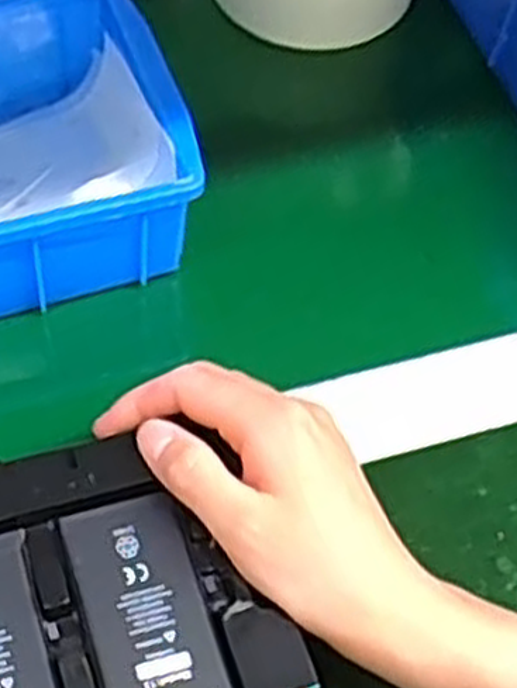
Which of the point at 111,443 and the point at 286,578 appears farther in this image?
the point at 111,443

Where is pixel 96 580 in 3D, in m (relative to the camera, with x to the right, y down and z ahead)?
(-0.058, 0.085, 0.359)

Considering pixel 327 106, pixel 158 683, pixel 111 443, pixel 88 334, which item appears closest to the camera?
pixel 158 683

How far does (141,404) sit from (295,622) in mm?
102

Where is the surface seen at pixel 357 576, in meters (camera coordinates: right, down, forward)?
(0.034, 0.080, 0.352)

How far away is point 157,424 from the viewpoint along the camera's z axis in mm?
379

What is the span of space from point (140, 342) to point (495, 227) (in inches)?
9.04

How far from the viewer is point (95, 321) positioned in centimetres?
49.1

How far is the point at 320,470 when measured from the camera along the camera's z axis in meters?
0.36

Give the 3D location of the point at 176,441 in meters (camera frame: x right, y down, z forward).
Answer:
(-0.030, 0.035, 0.371)

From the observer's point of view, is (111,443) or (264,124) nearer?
(111,443)

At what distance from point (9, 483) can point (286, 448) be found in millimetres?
105

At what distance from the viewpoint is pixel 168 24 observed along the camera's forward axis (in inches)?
26.39

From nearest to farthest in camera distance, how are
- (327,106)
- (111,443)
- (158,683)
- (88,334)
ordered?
(158,683) < (111,443) < (88,334) < (327,106)

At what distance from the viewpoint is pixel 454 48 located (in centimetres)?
60.8

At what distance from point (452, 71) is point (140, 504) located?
34.7 cm

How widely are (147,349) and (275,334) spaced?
210mm

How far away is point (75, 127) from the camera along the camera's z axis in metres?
0.51

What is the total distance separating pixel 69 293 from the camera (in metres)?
0.47

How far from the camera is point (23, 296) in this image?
45.6 centimetres

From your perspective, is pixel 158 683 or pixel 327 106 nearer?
pixel 158 683

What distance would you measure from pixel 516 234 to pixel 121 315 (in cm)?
24.5

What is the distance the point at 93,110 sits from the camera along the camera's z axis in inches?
20.38
